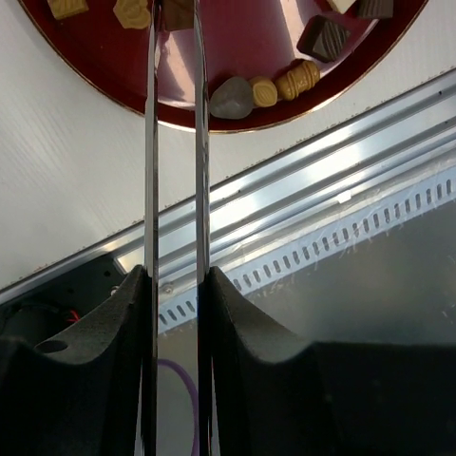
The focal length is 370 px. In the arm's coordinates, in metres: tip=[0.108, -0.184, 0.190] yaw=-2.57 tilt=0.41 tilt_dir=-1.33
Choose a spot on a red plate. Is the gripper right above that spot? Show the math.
Red plate: at (251, 35)
Going straight down, the gripper lands at: (147, 149)
Offset right in the picture: about 0.080 m
Offset up in the picture: about 0.085 m
Picture right, in the arm's axes = (cos(yaw), sin(yaw)) = (cos(-2.57), sin(-2.57)) = (-0.841, -0.541)
Picture up, in the arm's axes = (-sin(yaw), cos(yaw)) = (0.541, -0.841)
Move = offset right * picture right + offset up * picture up = 0.080 * (-0.841, -0.541) + 0.085 * (0.541, -0.841) = (-0.021, -0.115) m
Target = tip + move = (0.108, -0.184) + (-0.021, -0.115) = (0.087, -0.299) m
Distance to move = sqrt((-0.021)^2 + (-0.115)^2) = 0.117 m
Lined up (within 0.02 m)? 0.117 >= 0.02, so no
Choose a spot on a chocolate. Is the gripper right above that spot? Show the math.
Chocolate: at (324, 37)
Going straight down, the gripper lands at: (147, 149)
Offset right in the picture: about 0.129 m
Offset up in the picture: about 0.085 m
Picture right, in the arm's axes = (cos(yaw), sin(yaw)) = (cos(-2.57), sin(-2.57)) = (-0.841, -0.541)
Picture up, in the arm's axes = (-sin(yaw), cos(yaw)) = (0.541, -0.841)
Move = offset right * picture right + offset up * picture up = 0.129 * (-0.841, -0.541) + 0.085 * (0.541, -0.841) = (-0.063, -0.141) m
Target = tip + move = (0.108, -0.184) + (-0.063, -0.141) = (0.045, -0.325) m
Distance to move = sqrt((-0.063)^2 + (-0.141)^2) = 0.154 m
Lined up (within 0.02 m)? 0.154 >= 0.02, so no
